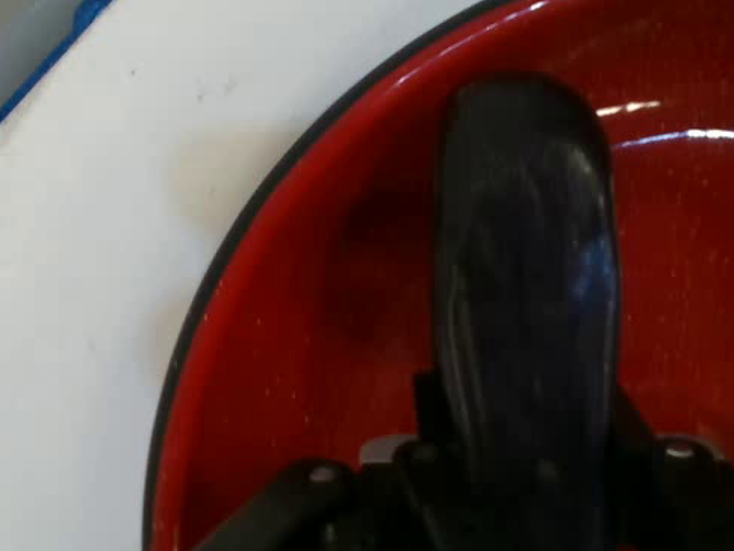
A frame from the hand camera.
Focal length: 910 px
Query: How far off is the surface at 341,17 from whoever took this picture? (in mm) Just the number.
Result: 226
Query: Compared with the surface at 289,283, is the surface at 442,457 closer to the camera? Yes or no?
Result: yes
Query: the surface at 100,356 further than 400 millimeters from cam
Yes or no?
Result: no
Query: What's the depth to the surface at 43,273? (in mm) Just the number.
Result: 235
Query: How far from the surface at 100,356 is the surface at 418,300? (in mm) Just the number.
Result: 83
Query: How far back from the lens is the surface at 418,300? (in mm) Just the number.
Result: 215
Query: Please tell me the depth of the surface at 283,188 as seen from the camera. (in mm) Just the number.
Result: 189
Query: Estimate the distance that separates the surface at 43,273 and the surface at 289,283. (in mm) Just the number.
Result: 74
